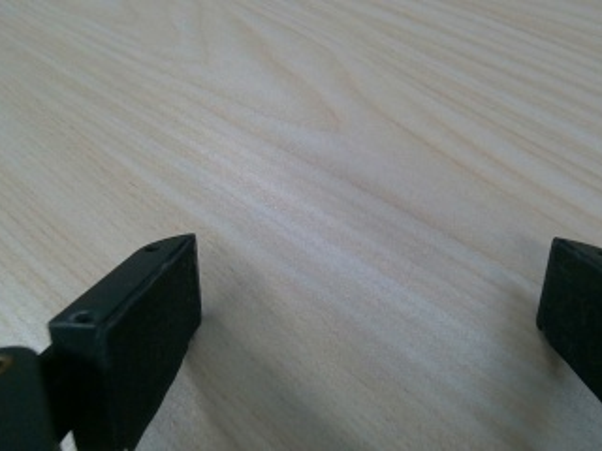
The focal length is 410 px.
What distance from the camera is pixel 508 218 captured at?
0.11 m

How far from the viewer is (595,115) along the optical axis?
0.13m

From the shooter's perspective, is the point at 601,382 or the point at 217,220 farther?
the point at 217,220

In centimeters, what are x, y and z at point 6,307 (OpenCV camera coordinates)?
(-7.4, 2.1, 10.8)

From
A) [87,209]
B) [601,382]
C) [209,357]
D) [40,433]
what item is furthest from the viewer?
[87,209]

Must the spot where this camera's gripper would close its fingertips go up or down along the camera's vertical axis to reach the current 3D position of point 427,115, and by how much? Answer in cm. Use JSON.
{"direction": "up", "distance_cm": 4.2}

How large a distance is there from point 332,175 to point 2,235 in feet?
0.31

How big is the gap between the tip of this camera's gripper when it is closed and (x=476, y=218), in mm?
34

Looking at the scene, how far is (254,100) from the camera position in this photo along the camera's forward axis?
13.8cm

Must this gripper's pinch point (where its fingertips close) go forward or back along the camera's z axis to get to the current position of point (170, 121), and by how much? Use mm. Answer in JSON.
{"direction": "forward", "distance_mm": 23}

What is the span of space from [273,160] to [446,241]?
5.6 centimetres

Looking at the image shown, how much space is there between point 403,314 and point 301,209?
0.04m

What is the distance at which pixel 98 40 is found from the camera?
15.6cm

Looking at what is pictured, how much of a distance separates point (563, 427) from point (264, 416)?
0.220 feet

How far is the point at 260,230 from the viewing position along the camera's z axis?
11.5 centimetres

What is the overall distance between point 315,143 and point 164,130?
4.8 centimetres

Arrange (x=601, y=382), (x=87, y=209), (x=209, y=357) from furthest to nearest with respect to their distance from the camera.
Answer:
(x=87, y=209) → (x=209, y=357) → (x=601, y=382)

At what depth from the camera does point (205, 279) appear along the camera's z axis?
0.358ft

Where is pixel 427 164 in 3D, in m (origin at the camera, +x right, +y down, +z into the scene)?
(0.039, -0.019, 0.122)

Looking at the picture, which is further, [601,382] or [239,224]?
[239,224]

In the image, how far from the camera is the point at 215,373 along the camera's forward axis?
98 millimetres

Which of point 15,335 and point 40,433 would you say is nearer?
point 40,433

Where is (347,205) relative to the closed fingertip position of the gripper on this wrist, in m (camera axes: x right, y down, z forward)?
(-0.003, -0.012, 0.005)

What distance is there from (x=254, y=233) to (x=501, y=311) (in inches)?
2.66

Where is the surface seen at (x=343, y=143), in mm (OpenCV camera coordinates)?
(13, -26, 127)

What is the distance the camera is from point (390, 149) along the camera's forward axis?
12.5cm

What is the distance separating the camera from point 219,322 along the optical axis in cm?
10.3
